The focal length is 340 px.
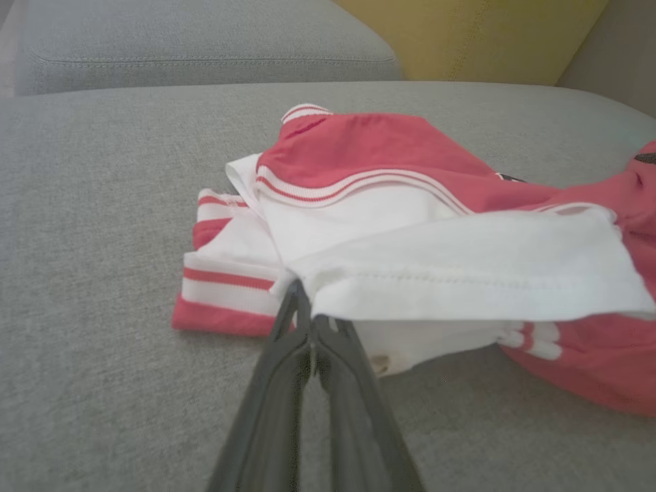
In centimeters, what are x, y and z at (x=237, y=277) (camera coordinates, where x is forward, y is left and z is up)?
(11.3, 3.1, -1.1)

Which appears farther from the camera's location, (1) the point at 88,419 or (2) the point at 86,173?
(2) the point at 86,173

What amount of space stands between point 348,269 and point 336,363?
2.8 cm

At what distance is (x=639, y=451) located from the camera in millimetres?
126

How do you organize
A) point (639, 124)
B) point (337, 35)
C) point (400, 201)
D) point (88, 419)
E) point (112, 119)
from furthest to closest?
1. point (337, 35)
2. point (639, 124)
3. point (112, 119)
4. point (400, 201)
5. point (88, 419)

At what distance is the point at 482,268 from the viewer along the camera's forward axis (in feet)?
0.33

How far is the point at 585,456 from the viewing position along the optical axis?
120 mm

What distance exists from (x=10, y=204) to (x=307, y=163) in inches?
5.46

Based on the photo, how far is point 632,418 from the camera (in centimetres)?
13.4

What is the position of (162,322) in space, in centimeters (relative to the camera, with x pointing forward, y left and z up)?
(11.8, 6.1, -2.8)

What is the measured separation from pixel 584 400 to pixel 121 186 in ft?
0.75

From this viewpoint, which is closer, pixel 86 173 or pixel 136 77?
pixel 86 173

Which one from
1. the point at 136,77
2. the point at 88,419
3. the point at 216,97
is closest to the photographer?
the point at 88,419

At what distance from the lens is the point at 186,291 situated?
10.9 cm

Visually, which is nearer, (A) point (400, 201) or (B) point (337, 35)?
(A) point (400, 201)

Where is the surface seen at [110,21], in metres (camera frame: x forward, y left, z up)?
(0.391, 0.264, 0.273)

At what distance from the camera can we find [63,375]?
0.326ft

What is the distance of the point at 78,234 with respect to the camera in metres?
0.14

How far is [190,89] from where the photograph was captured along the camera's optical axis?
0.27m

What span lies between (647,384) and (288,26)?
0.55 m

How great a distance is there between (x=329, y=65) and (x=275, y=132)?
333 mm

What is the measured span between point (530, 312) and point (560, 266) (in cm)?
2.2

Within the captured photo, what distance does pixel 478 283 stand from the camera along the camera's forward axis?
0.321 feet
